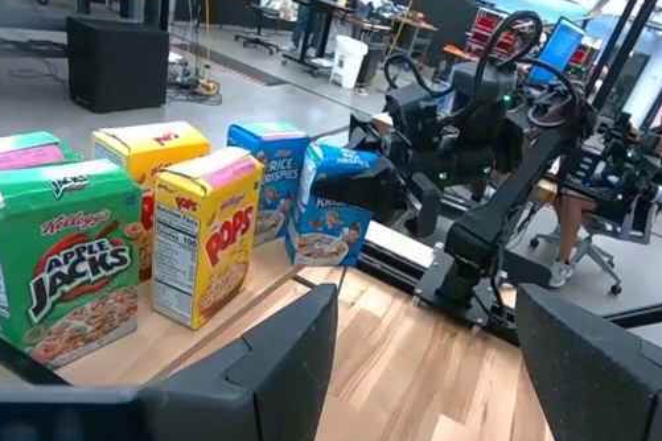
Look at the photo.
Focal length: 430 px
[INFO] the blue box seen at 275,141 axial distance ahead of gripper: 312 millimeters.
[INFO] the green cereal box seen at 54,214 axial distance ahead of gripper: 123 millimeters.
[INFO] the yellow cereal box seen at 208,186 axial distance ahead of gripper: 183 millimeters.
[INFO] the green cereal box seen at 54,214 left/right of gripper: Left.
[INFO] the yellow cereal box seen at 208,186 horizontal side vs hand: Left.
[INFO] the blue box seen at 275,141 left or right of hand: Left.
